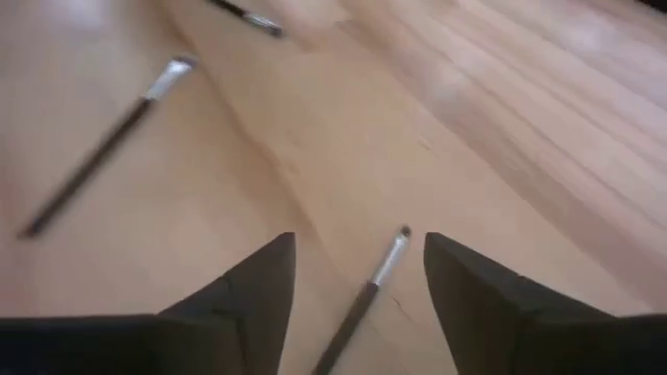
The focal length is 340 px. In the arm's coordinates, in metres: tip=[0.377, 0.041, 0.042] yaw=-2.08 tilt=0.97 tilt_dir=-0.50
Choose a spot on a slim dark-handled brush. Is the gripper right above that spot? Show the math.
Slim dark-handled brush: pixel (181, 64)
Where the gripper would land: (354, 298)
Error right in the picture ≈ -0.121 m
Error up in the picture ≈ 0.169 m
Picture right, in the arm's axes = (cos(yaw), sin(yaw)) = (cos(-2.08), sin(-2.08)) = (-0.487, -0.873)
Picture up, in the arm's axes = (-sin(yaw), cos(yaw)) = (0.873, -0.487)
Move = error right × picture right + error up × picture up = -0.121 × (-0.487, -0.873) + 0.169 × (0.873, -0.487) = (0.206, 0.023) m
Goal = tip + move = (0.377, 0.041) + (0.206, 0.023) = (0.583, 0.064) m
Distance to move = √(0.206² + 0.023²) = 0.207 m
Lined up (within 0.02 m)? 0.207 ≥ 0.02, so no
